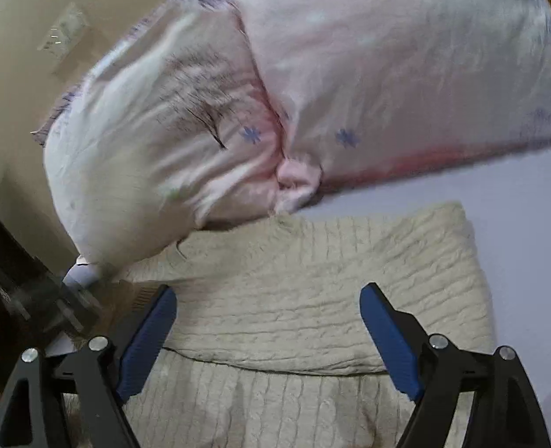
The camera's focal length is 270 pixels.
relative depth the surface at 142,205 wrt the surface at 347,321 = 155 mm
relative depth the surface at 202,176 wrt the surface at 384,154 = 59 mm
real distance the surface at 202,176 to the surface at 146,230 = 132 mm
